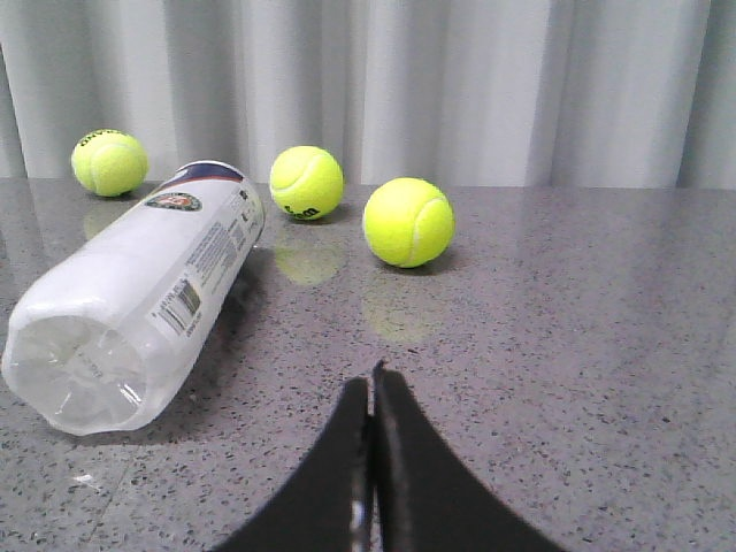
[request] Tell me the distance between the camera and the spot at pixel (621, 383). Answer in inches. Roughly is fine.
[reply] 12in
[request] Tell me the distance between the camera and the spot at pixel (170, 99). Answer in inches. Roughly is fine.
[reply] 24in
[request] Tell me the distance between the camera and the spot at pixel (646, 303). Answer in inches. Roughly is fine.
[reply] 15in
